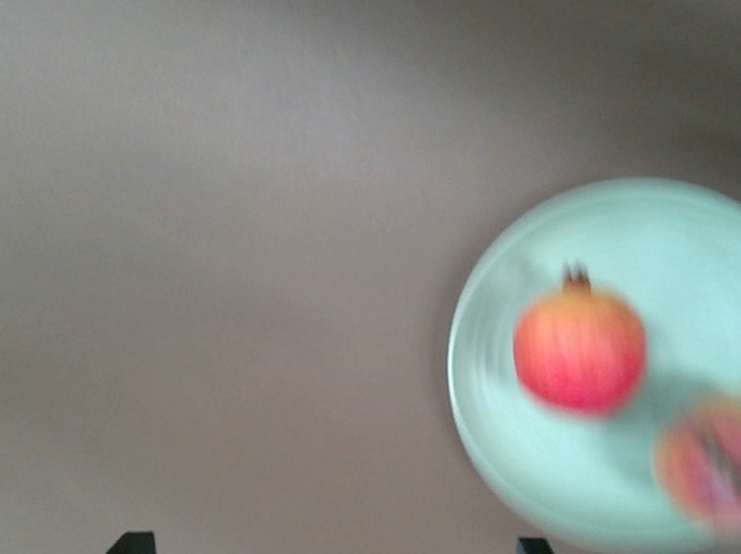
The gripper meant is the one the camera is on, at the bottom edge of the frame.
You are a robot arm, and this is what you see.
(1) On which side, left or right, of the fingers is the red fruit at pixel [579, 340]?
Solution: Right
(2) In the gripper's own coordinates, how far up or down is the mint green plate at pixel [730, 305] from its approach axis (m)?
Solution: Up by 0.049 m
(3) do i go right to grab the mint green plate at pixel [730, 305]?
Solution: Yes
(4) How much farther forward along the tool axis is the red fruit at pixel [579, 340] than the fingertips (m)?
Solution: 0.156 m
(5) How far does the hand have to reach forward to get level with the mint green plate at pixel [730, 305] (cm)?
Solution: 21.7 cm
